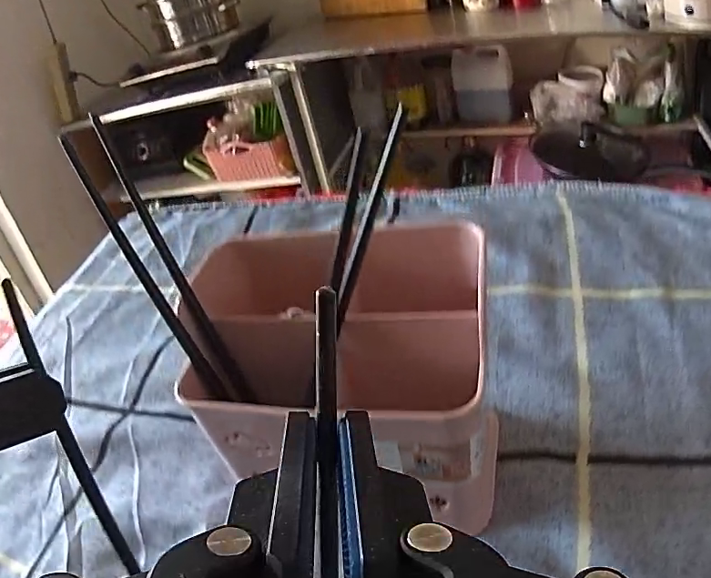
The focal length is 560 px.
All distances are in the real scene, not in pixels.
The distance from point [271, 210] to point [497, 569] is 0.566 m.
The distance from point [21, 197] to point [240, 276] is 1.352 m.
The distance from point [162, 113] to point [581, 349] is 1.436 m.
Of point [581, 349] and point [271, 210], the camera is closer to point [581, 349].
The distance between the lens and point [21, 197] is 1.332 m.
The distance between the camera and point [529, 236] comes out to 0.483 m.
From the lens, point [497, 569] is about 0.072 m away.
